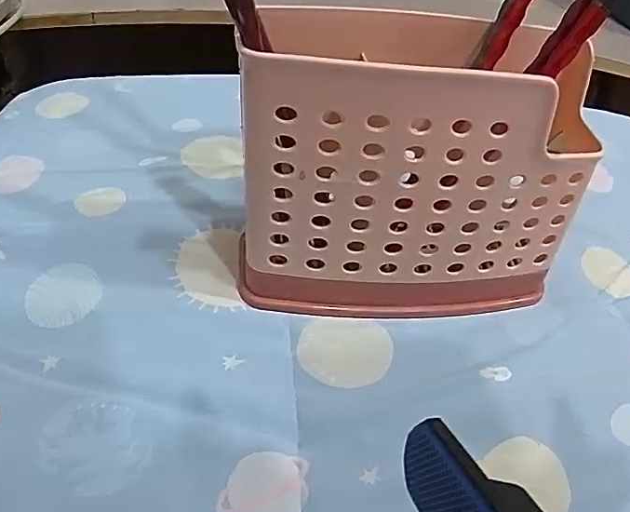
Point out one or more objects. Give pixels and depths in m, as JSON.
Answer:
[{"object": "pink utensil basket", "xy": [407, 187], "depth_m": 0.258}, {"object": "cloth-covered worktop", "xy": [128, 401], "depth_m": 0.258}]

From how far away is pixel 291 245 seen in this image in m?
0.283

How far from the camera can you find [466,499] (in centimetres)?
9.1

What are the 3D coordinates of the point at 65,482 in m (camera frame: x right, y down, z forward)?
(-0.107, 0.103, 0.223)

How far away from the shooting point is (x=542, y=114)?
0.771 feet

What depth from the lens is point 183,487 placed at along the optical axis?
0.232m

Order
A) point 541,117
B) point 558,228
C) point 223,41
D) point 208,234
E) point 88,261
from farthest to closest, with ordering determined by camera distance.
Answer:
point 223,41 → point 208,234 → point 88,261 → point 558,228 → point 541,117

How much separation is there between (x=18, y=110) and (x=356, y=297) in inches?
13.50

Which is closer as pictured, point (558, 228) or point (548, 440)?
point (548, 440)

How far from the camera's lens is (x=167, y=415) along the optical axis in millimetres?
256

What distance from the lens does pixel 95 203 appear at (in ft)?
1.169

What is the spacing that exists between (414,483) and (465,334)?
0.675ft

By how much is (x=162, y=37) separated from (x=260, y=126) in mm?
386

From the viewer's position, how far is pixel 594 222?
1.291 ft

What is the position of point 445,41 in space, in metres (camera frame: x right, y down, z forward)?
(0.071, -0.107, 0.274)

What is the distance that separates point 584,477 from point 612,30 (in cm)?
61.8

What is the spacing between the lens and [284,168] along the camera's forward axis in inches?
9.99

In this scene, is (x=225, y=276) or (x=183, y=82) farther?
(x=183, y=82)
